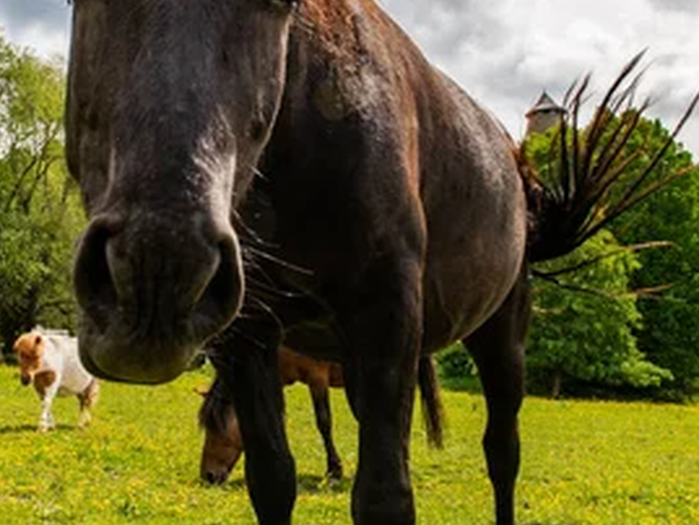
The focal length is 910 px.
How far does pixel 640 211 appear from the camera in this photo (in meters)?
51.1

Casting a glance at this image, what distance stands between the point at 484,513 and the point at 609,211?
467 centimetres

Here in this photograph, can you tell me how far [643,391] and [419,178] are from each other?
47909 millimetres

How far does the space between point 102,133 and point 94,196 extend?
216 mm

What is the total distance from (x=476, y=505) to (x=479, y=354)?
17.3 feet

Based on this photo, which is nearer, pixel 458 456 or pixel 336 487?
pixel 336 487

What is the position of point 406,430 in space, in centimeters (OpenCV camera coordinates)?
(22, 66, 367)

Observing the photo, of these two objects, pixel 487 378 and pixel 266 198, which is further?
pixel 487 378

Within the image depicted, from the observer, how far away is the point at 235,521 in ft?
28.9

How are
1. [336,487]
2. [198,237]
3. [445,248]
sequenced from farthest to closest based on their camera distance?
[336,487]
[445,248]
[198,237]

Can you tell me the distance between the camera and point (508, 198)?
529cm

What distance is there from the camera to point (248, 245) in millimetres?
3302

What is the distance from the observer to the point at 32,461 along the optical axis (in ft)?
38.7

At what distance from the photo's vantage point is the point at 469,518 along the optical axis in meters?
9.93

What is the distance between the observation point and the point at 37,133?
43.3m

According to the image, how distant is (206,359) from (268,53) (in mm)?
1746

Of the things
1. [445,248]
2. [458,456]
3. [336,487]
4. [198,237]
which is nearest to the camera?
[198,237]

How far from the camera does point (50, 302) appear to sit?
4271 cm

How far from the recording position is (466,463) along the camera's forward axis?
14.8m

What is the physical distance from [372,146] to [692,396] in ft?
166

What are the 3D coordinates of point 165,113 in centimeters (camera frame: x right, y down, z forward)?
(-49, -40, 236)

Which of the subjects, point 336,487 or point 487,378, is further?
point 336,487

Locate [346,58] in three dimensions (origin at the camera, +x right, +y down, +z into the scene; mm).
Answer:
(-14, -801, 3541)
